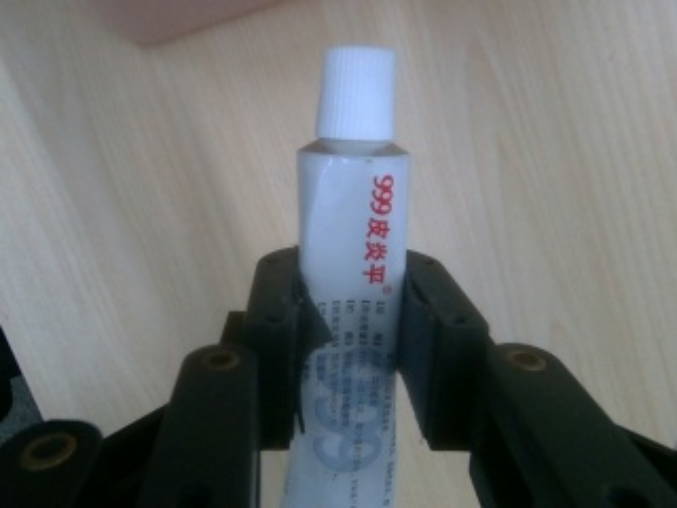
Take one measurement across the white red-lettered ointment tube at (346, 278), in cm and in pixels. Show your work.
True size ≈ 2.0 cm
Endpoints: (301, 276), (403, 281)
Apparent size = sqrt((403 - 301)^2 + (281 - 276)^2) = 102 px
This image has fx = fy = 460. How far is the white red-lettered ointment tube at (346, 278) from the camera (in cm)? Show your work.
Distance = focal length * true size / apparent size = 460 * 2.0 / 102 = 9.0 cm
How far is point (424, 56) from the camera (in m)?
0.219
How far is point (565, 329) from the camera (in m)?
0.240
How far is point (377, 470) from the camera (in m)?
0.094
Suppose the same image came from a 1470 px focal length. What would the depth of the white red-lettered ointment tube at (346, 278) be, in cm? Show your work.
Distance = focal length * true size / apparent size = 1470 * 2.0 / 102 = 28.8 cm
